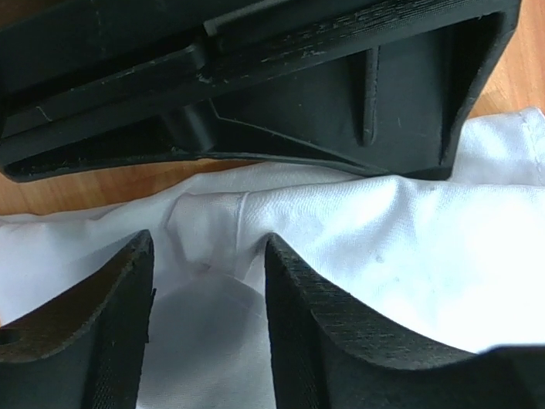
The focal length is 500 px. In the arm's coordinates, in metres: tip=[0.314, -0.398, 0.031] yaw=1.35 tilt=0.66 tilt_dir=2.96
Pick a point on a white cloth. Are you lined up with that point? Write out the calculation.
White cloth: pixel (465, 249)
Where the gripper would land if lowered straight down: (209, 248)
Offset right in the picture ≈ 0.074 m
Offset up in the picture ≈ 0.002 m
Picture right, in the arm's axes = (cos(yaw), sin(yaw)) = (cos(1.35), sin(1.35)) = (0.219, 0.976)
Picture up, in the arm's axes = (-sin(yaw), cos(yaw)) = (-0.976, 0.219)
Move = offset right · picture right + offset up · picture up = 0.074 · (0.219, 0.976) + 0.002 · (-0.976, 0.219) = (0.014, 0.073) m
New position = tip + move = (0.314, -0.398) + (0.014, 0.073) = (0.328, -0.325) m
Length of the move = √(0.014² + 0.073²) = 0.074 m
Lined up (within 0.02 m)? 0.074 ≥ 0.02, so no
